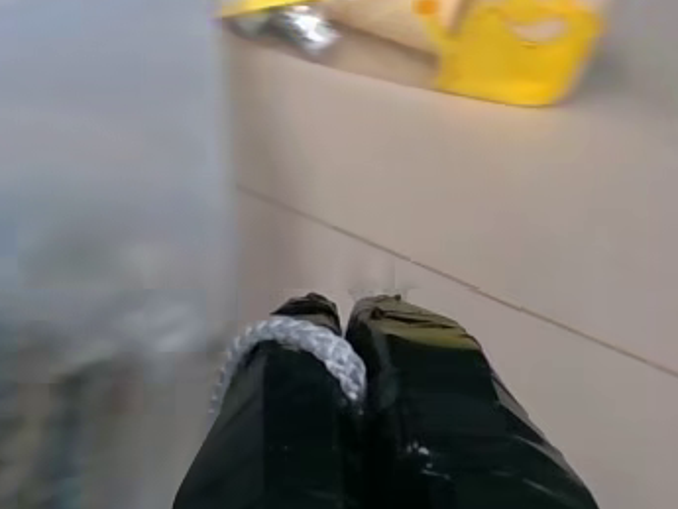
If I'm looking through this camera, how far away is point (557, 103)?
13.0 in
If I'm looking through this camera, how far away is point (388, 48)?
12.4 in
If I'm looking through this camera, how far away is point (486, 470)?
2.5 in
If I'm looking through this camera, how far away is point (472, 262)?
9.7 in
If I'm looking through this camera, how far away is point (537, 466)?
2.6 in
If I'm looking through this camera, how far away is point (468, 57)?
12.0 in
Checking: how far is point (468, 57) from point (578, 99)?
2.5 in
